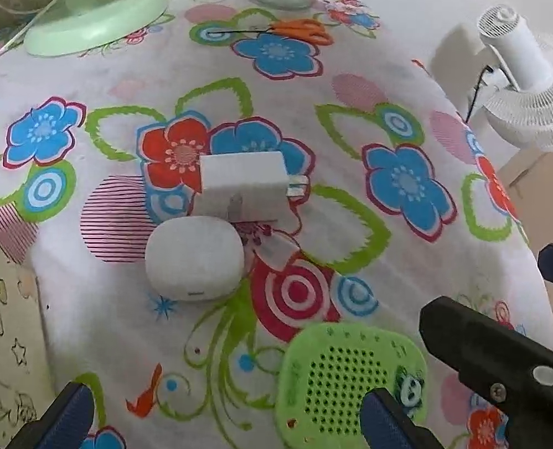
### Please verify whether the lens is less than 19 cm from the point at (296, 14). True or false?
False

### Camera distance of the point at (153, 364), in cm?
Approximately 15.7 cm.

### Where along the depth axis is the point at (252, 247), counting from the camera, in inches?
7.8 in, roughly.

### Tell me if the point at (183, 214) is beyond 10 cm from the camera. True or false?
True

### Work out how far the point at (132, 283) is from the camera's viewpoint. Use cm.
Somewhere near 17.6 cm.

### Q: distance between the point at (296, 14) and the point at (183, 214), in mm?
My estimate is 302 mm.

